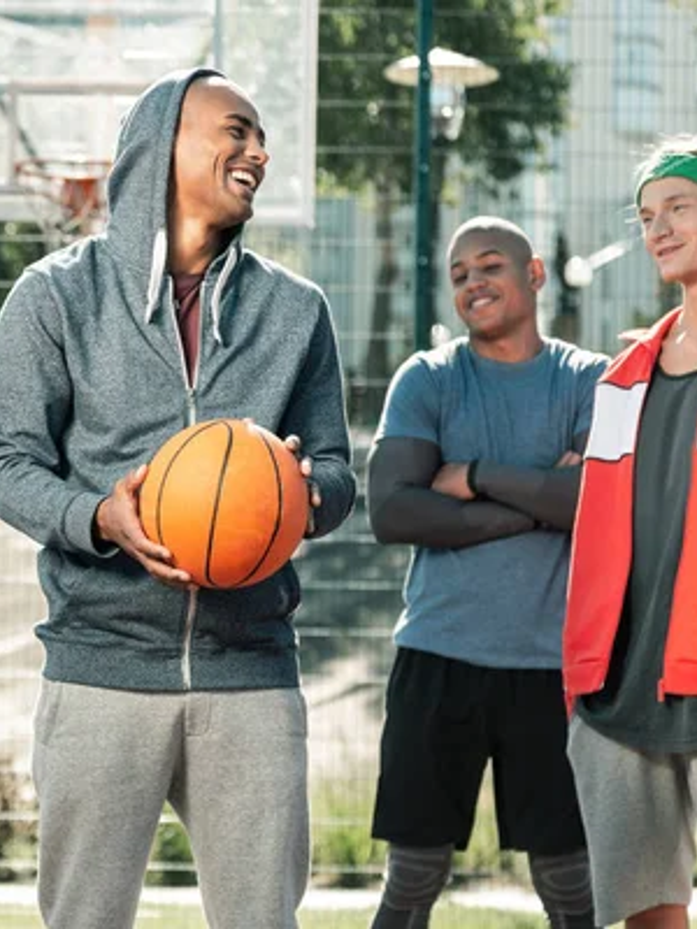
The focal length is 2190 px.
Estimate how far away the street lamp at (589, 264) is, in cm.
904.7
